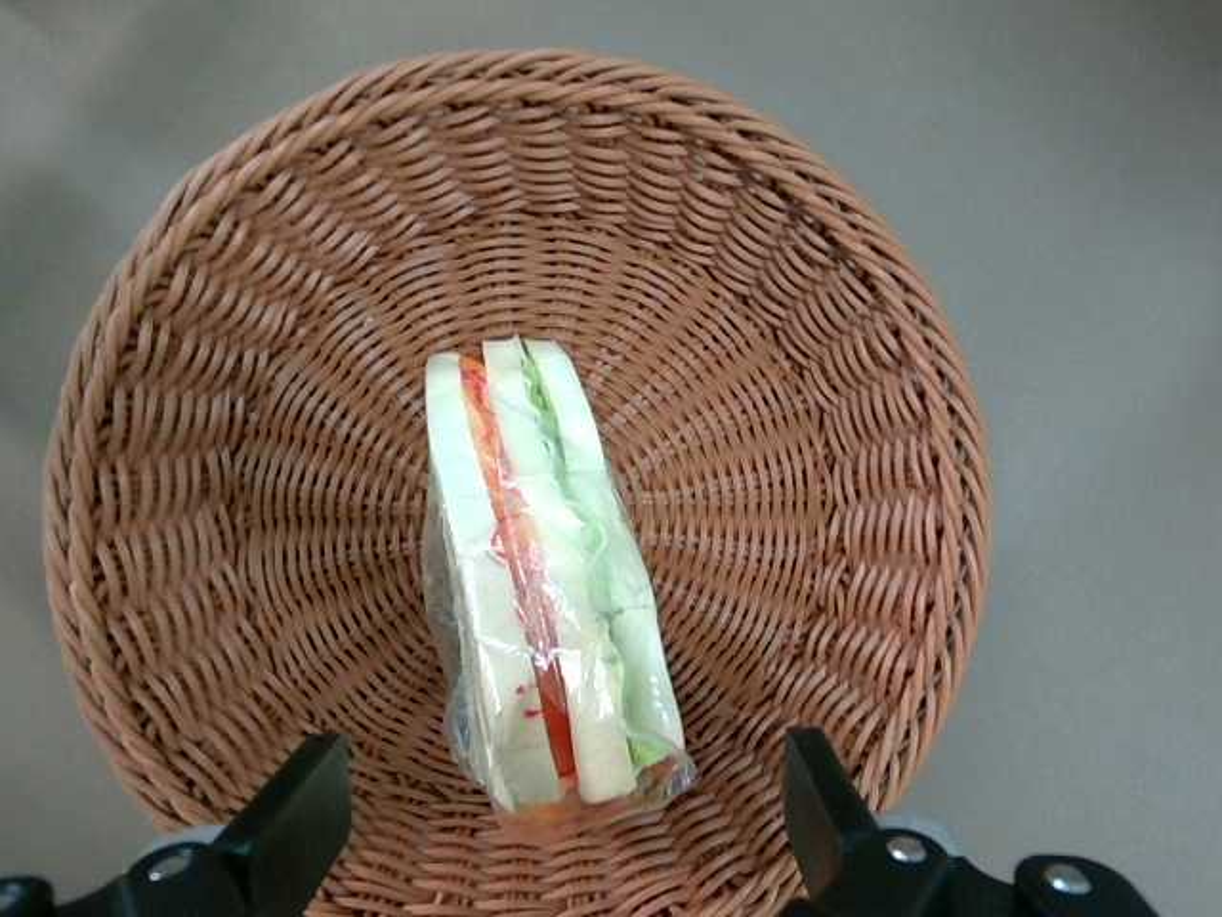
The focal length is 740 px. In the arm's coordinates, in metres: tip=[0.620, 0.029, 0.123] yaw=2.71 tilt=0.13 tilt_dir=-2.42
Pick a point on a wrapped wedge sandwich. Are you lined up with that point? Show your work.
Wrapped wedge sandwich: pixel (545, 583)
Going straight down, the gripper lands at: (562, 687)
Error right in the picture ≈ -0.005 m
Error up in the picture ≈ 0.022 m
Picture right, in the arm's axes = (cos(yaw), sin(yaw)) = (cos(2.71), sin(2.71)) = (-0.908, 0.418)
Picture up, in the arm's axes = (-sin(yaw), cos(yaw)) = (-0.418, -0.908)
Move = error right × picture right + error up × picture up = -0.005 × (-0.908, 0.418) + 0.022 × (-0.418, -0.908) = (-0.005, -0.022) m
Target = tip + move = (0.620, 0.029) + (-0.005, -0.022) = (0.615, 0.007) m
Length of the move = √((-0.005)² + (-0.022)²) = 0.023 m
Lined up (within 0.02 m)? 0.023 ≥ 0.02, so no
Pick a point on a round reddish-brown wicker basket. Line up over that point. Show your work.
Round reddish-brown wicker basket: pixel (212, 384)
Going straight down, the gripper lands at: (562, 687)
Error right in the picture ≈ -0.120 m
Error up in the picture ≈ 0.079 m
Picture right, in the arm's axes = (cos(yaw), sin(yaw)) = (cos(2.71), sin(2.71)) = (-0.908, 0.418)
Picture up, in the arm's axes = (-sin(yaw), cos(yaw)) = (-0.418, -0.908)
Move = error right × picture right + error up × picture up = -0.120 × (-0.908, 0.418) + 0.079 × (-0.418, -0.908) = (0.076, -0.122) m
Target = tip + move = (0.620, 0.029) + (0.076, -0.122) = (0.696, -0.093) m
Length of the move = √(0.076² + (-0.122)²) = 0.144 m
Lined up before moving (within 0.02 m)? 0.144 ≥ 0.02, so no
